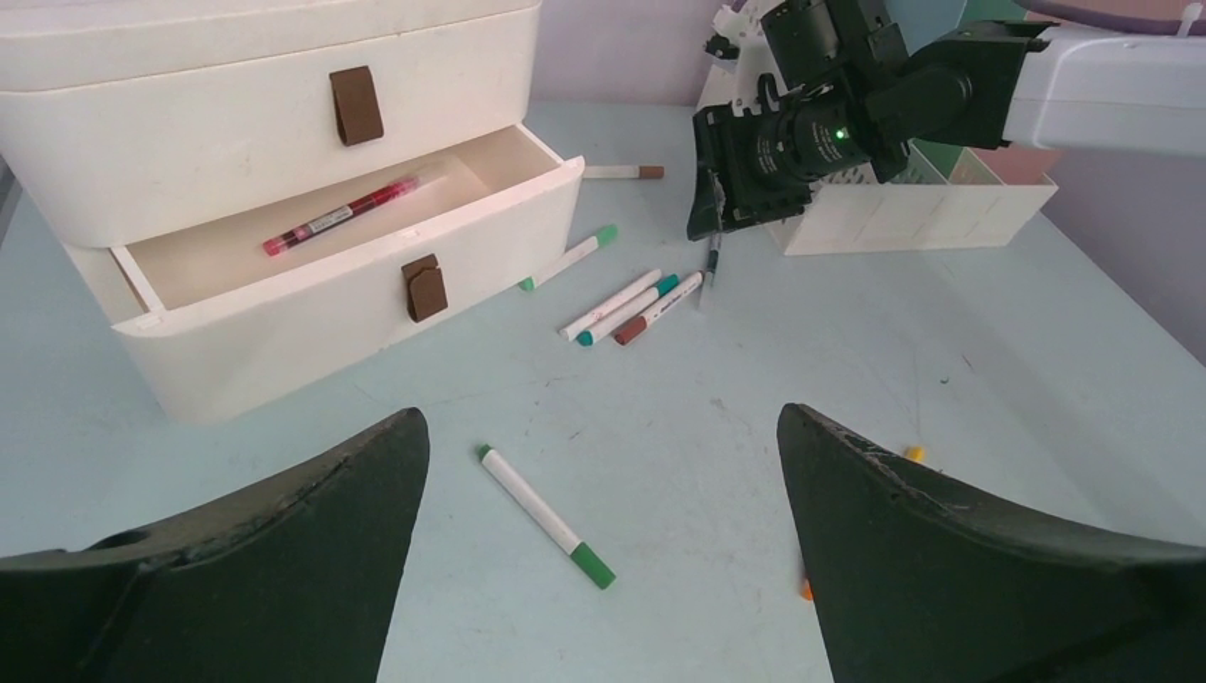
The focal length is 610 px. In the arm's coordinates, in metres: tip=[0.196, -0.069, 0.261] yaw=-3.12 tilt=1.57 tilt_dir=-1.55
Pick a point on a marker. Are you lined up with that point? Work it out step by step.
Marker: pixel (499, 468)
Going straight down, the gripper lands at: (510, 661)
Gap right in the picture ≈ -0.019 m
Gap up in the picture ≈ 0.115 m
Picture right, in the arm's axes = (cos(yaw), sin(yaw)) = (cos(-3.12), sin(-3.12)) = (-1.000, -0.022)
Picture up, in the arm's axes = (-sin(yaw), cos(yaw)) = (0.022, -1.000)
Move = gap right · picture right + gap up · picture up = -0.019 · (-1.000, -0.022) + 0.115 · (0.022, -1.000) = (0.022, -0.115) m
New position = tip + move = (0.196, -0.069) + (0.022, -0.115) = (0.218, -0.184) m
Distance to move = √(0.022² + (-0.115)²) = 0.117 m
Lined up (within 0.02 m)? 0.117 ≥ 0.02, so no
